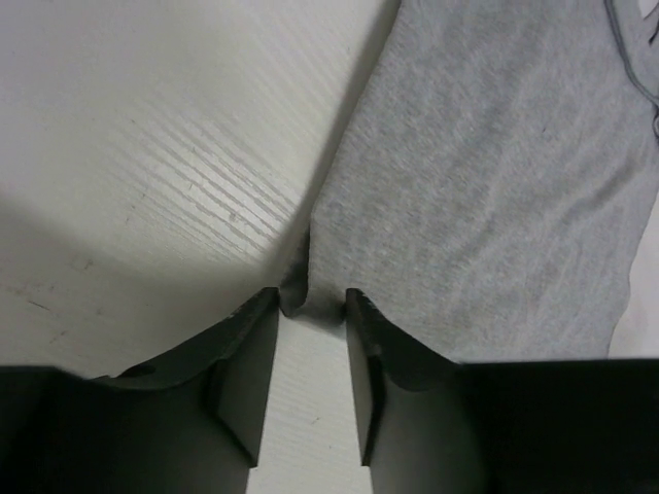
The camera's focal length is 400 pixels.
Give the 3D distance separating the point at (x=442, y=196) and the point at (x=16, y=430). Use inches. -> 7.7 in
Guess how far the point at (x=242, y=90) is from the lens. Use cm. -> 13.2 cm
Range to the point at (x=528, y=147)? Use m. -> 0.242 m
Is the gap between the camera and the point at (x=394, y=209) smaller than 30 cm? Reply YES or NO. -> YES
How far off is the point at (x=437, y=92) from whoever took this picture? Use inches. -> 7.3 in
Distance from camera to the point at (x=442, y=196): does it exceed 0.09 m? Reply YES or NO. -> YES
